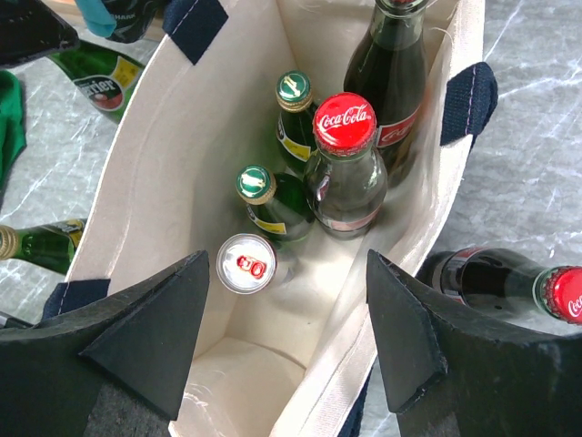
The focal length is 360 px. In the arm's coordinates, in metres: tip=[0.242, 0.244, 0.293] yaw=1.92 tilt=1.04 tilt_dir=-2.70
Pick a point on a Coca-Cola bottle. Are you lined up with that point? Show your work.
Coca-Cola bottle: at (386, 68)
Going straight down, the gripper lands at: (331, 269)
Error right in the picture ≈ 0.050 m
Error up in the picture ≈ 0.120 m
Picture right, in the arm's axes = (cos(yaw), sin(yaw)) = (cos(1.92), sin(1.92)) = (-0.342, 0.940)
Picture up, in the arm's axes = (-sin(yaw), cos(yaw)) = (-0.940, -0.342)
Move = error right * picture right + error up * picture up = 0.050 * (-0.342, 0.940) + 0.120 * (-0.940, -0.342) = (-0.130, 0.006) m
New position = tip + move = (0.242, 0.244) + (-0.130, 0.006) = (0.112, 0.250) m
Distance to move = sqrt((-0.130)^2 + 0.006^2) = 0.130 m
Lined up (within 0.02 m)? 0.130 >= 0.02, so no
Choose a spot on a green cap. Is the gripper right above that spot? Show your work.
Green cap: at (255, 181)
Going straight down, the gripper lands at: (331, 269)
Error right in the picture ≈ -0.041 m
Error up in the picture ≈ 0.060 m
Picture right, in the arm's axes = (cos(yaw), sin(yaw)) = (cos(1.92), sin(1.92)) = (-0.342, 0.940)
Picture up, in the arm's axes = (-sin(yaw), cos(yaw)) = (-0.940, -0.342)
Move = error right * picture right + error up * picture up = -0.041 * (-0.342, 0.940) + 0.060 * (-0.940, -0.342) = (-0.042, -0.059) m
New position = tip + move = (0.242, 0.244) + (-0.042, -0.059) = (0.200, 0.185) m
Distance to move = sqrt((-0.042)^2 + (-0.059)^2) = 0.072 m
Lined up (within 0.02 m)? 0.072 >= 0.02, so no
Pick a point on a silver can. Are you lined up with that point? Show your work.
Silver can: at (253, 264)
Going straight down, the gripper lands at: (331, 269)
Error right in the picture ≈ -0.057 m
Error up in the picture ≈ 0.003 m
Picture right, in the arm's axes = (cos(yaw), sin(yaw)) = (cos(1.92), sin(1.92)) = (-0.342, 0.940)
Picture up, in the arm's axes = (-sin(yaw), cos(yaw)) = (-0.940, -0.342)
Move = error right * picture right + error up * picture up = -0.057 * (-0.342, 0.940) + 0.003 * (-0.940, -0.342) = (0.017, -0.055) m
New position = tip + move = (0.242, 0.244) + (0.017, -0.055) = (0.259, 0.189) m
Distance to move = sqrt(0.017^2 + (-0.055)^2) = 0.058 m
Lined up (within 0.02 m)? 0.058 >= 0.02, so no
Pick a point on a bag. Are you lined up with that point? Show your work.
Bag: at (285, 354)
Going straight down, the gripper lands at: (331, 269)
Error right in the picture ≈ -0.054 m
Error up in the picture ≈ -0.098 m
Picture right, in the arm's axes = (cos(yaw), sin(yaw)) = (cos(1.92), sin(1.92)) = (-0.342, 0.940)
Picture up, in the arm's axes = (-sin(yaw), cos(yaw)) = (-0.940, -0.342)
Move = error right * picture right + error up * picture up = -0.054 * (-0.342, 0.940) + (-0.098) * (-0.940, -0.342) = (0.111, -0.017) m
New position = tip + move = (0.242, 0.244) + (0.111, -0.017) = (0.353, 0.227) m
Distance to move = sqrt(0.111^2 + (-0.017)^2) = 0.112 m
Lined up (within 0.02 m)? 0.112 >= 0.02, so no
